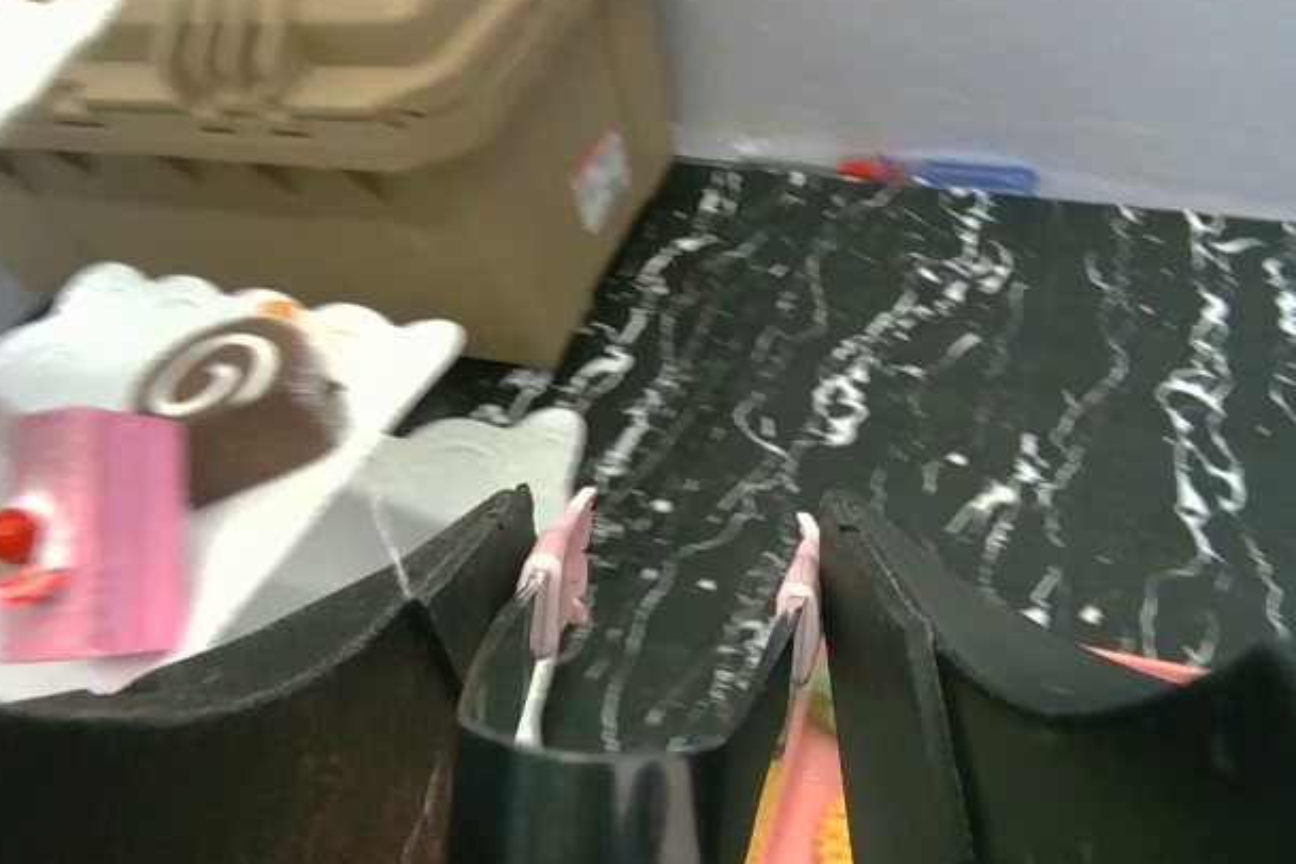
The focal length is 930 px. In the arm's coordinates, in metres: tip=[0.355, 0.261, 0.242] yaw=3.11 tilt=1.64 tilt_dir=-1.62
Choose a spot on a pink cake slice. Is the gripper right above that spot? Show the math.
Pink cake slice: at (98, 477)
Spot straight below the gripper: below the picture
Gap right in the picture ≈ -0.167 m
Gap up in the picture ≈ 0.066 m
Picture right, in the arm's axes = (cos(yaw), sin(yaw)) = (cos(3.11), sin(3.11)) = (-1.000, 0.032)
Picture up, in the arm's axes = (-sin(yaw), cos(yaw)) = (-0.032, -1.000)
Move = gap right × picture right + gap up × picture up = -0.167 × (-1.000, 0.032) + 0.066 × (-0.032, -1.000) = (0.165, -0.071) m
Goal = tip + move = (0.355, 0.261) + (0.165, -0.071) = (0.520, 0.190) m
Distance to move = √(0.165² + (-0.071)²) = 0.180 m
Lined up (within 0.02 m)? 0.180 ≥ 0.02, so no
